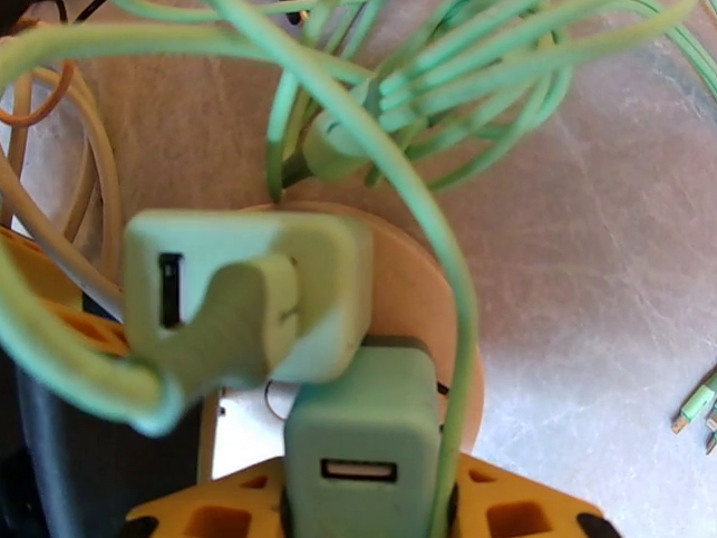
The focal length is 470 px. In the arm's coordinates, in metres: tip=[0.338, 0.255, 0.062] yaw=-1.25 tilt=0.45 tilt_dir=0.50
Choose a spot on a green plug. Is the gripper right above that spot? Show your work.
Green plug: pixel (361, 419)
Where the gripper would land: (374, 456)
Offset right in the image ≈ -0.001 m
Offset up in the image ≈ 0.020 m
Image right, in the arm's axes = (cos(yaw), sin(yaw)) = (cos(-1.25), sin(-1.25)) = (0.315, -0.949)
Image up, in the arm's axes = (-sin(yaw), cos(yaw)) = (0.949, 0.315)
Move = offset right · image right + offset up · image up = -0.001 · (0.315, -0.949) + 0.020 · (0.949, 0.315) = (0.019, 0.007) m
Goal = tip + move = (0.338, 0.255) + (0.019, 0.007) = (0.357, 0.262) m
Distance to move = √(0.019² + 0.007²) = 0.02025 m
Lined up (within 0.02 m)? 0.02025 ≥ 0.02, so no
